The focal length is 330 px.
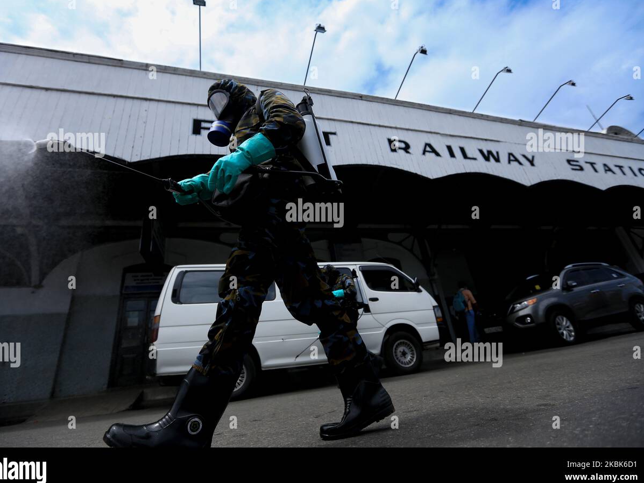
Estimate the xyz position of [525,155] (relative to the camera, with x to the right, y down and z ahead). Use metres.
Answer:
(6.23, -2.63, 10.27)

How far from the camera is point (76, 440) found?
2232 millimetres

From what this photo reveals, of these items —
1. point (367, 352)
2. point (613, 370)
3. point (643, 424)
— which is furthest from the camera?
point (613, 370)

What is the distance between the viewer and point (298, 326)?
16.0 feet

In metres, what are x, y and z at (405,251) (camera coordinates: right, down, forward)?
(2.60, 0.31, 10.39)

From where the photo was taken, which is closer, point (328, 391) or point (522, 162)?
point (328, 391)

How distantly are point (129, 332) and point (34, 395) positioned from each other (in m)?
1.87

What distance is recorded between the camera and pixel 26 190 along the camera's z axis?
5.90 m

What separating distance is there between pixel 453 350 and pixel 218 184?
768cm

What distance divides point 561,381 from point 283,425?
1.85 m

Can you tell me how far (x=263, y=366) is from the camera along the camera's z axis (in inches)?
181

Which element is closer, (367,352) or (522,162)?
(367,352)

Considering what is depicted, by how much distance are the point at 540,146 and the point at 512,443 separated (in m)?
12.9

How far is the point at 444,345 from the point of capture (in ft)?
24.1

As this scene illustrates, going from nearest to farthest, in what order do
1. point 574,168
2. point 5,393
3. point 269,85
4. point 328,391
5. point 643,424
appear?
point 643,424 < point 328,391 < point 5,393 < point 269,85 < point 574,168

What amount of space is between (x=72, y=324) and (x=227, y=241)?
371cm

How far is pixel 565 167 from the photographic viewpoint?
35.0ft

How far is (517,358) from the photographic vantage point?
5161 millimetres

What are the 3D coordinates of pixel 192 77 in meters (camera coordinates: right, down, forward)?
(-3.25, -4.11, 8.20)

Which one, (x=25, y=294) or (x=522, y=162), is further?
(x=522, y=162)

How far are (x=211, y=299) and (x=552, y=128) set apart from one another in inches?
582

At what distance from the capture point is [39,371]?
6.42 meters

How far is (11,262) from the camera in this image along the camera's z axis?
6.80 m
